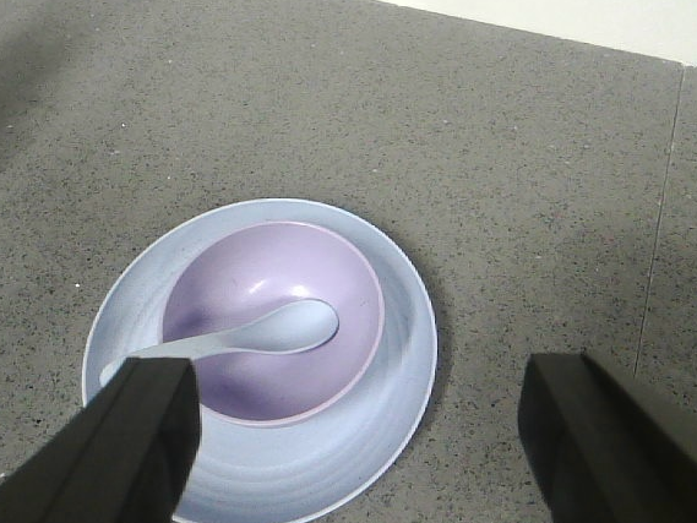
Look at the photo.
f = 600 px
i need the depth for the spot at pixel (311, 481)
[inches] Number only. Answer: 14.0
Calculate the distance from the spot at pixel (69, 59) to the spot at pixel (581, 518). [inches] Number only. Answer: 24.8
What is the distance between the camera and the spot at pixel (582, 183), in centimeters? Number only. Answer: 47.8
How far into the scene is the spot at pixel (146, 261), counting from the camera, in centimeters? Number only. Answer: 43.1
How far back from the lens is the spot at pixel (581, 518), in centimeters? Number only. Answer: 8.9
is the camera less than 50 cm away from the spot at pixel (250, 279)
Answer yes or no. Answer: yes
